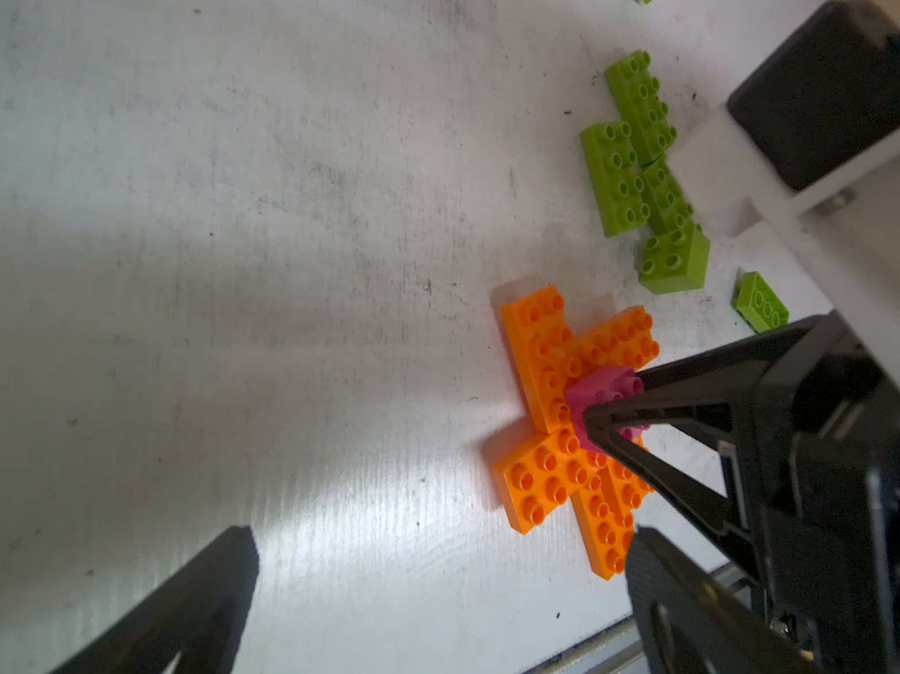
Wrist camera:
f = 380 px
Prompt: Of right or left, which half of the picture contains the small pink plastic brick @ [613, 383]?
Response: Right

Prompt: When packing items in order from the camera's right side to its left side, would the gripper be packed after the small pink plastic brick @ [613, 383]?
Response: Yes

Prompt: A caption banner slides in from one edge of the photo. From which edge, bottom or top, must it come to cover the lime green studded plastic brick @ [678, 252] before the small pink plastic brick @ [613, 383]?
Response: Top

